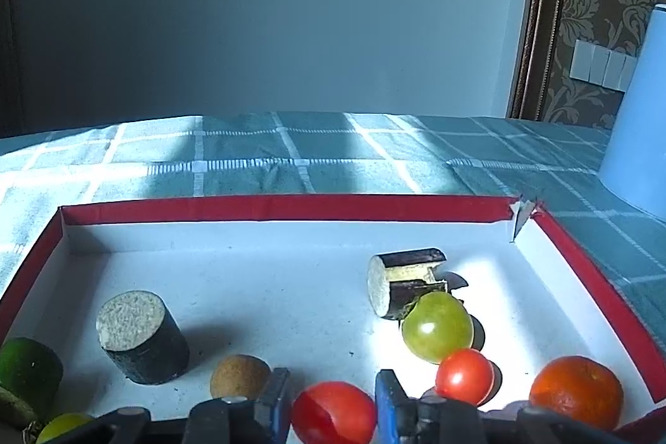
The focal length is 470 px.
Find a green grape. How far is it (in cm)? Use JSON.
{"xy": [436, 327], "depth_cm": 21.0}
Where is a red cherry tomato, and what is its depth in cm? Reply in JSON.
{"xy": [334, 417], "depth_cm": 13.5}
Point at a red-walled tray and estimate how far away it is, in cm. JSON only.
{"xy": [286, 210], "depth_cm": 28.9}
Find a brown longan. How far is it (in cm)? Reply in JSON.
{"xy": [240, 376], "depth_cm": 17.9}
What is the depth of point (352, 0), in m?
0.905
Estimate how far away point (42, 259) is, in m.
0.228
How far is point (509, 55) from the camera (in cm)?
90.8
